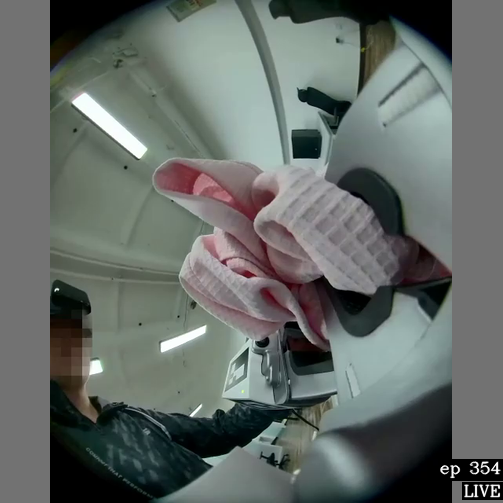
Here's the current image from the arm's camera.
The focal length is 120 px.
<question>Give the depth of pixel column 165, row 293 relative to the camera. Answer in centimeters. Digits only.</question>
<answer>211</answer>
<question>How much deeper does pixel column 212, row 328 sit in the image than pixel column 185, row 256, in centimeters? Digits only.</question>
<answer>77</answer>
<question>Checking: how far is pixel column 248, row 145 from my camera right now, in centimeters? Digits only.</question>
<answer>206</answer>
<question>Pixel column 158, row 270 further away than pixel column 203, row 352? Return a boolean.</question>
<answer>False</answer>
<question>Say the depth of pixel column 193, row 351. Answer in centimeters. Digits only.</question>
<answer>277</answer>
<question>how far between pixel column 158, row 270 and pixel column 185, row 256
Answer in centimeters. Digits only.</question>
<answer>77</answer>
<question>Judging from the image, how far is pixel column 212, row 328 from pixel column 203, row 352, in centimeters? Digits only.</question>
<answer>100</answer>
